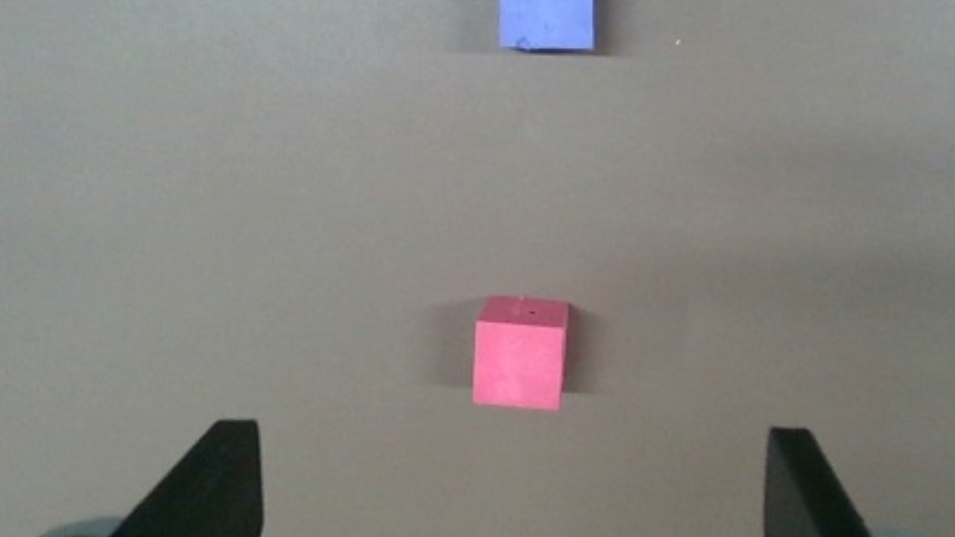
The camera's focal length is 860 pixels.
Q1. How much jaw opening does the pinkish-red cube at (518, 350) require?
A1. 6.3cm

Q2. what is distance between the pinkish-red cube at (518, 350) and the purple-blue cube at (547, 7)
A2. 22.9cm

